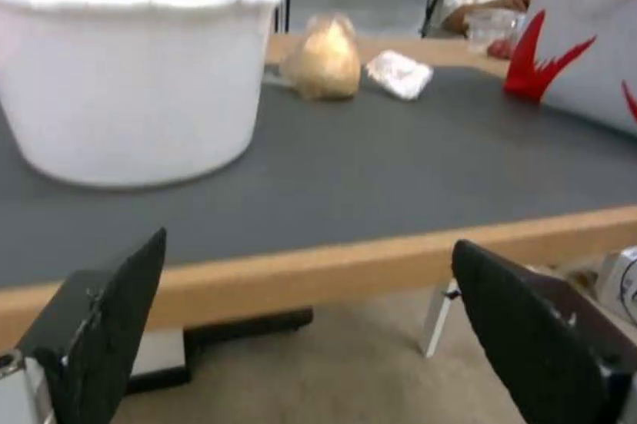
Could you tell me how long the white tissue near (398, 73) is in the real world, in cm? 7 centimeters.
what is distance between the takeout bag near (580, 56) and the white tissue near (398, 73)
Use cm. 21 centimeters.
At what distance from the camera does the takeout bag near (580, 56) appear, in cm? 43 centimeters.
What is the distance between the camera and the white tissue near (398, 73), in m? 0.46 meters.
